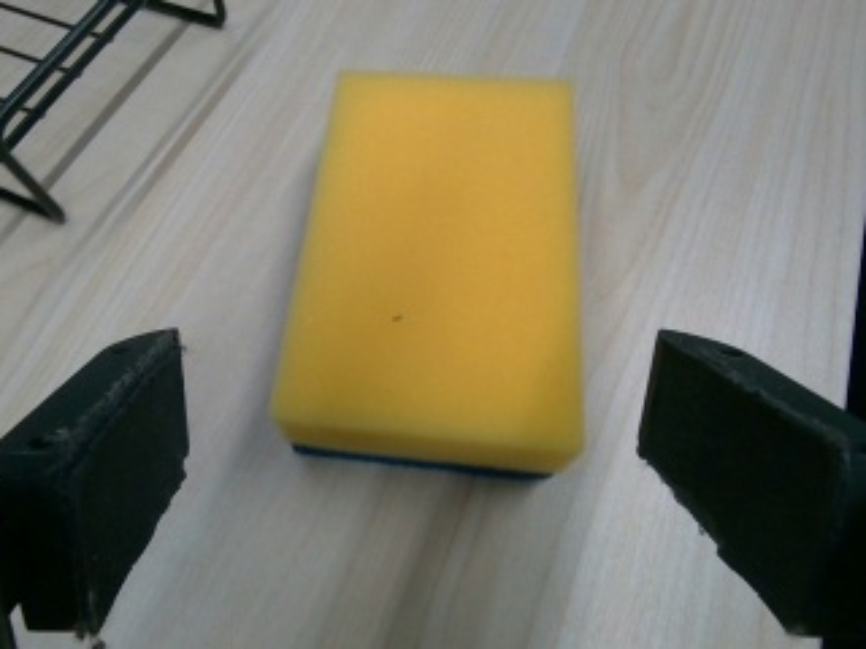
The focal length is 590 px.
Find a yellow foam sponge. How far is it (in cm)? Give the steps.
Position in the image: (428, 377)
Endpoints: (299, 267), (577, 278)
Size in pixels = √((577 - 299)² + (278 - 267)²) = 278 px
Real size ≈ 6.8 cm
Distance from the camera = focal length × real size / size in pixels = 590 × 6.8 / 278 = 14.4 cm
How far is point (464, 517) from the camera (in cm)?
15.1
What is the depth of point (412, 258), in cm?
14.5
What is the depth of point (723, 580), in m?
0.141
